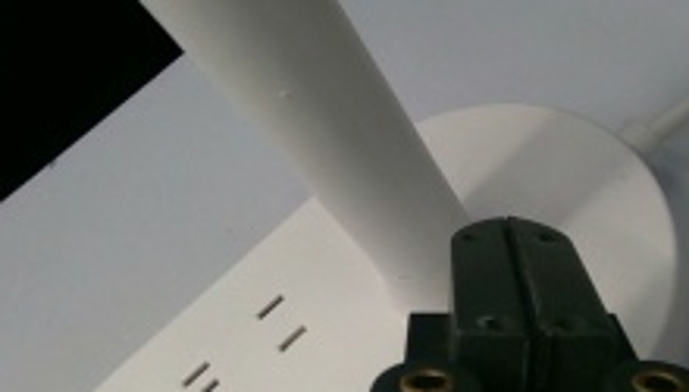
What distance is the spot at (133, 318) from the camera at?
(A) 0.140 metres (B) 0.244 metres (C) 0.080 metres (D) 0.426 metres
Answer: (B)
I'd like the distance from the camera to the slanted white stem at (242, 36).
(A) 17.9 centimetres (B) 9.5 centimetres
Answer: (B)
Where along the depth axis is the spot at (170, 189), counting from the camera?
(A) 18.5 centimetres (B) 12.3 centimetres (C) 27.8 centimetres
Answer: (C)
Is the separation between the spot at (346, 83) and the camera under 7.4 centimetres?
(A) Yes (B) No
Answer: (B)
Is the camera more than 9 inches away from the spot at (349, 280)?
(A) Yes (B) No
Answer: (B)
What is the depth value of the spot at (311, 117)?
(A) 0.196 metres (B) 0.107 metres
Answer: (B)
